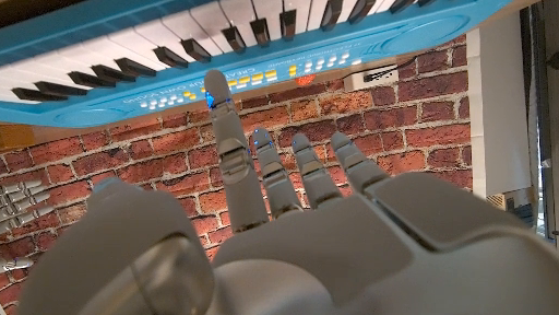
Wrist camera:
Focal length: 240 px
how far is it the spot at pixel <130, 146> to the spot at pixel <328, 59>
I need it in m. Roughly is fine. Straight line: 0.80 m.
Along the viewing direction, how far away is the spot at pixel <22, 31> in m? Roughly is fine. 0.13 m from the camera.
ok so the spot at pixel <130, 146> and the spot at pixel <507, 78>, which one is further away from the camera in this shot The spot at pixel <507, 78> sits farther back.
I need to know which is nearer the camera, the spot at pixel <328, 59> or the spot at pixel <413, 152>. The spot at pixel <328, 59>, it seems.
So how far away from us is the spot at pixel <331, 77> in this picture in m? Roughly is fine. Approximately 0.71 m.
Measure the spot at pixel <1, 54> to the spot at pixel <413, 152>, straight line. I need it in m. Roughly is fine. 0.92 m
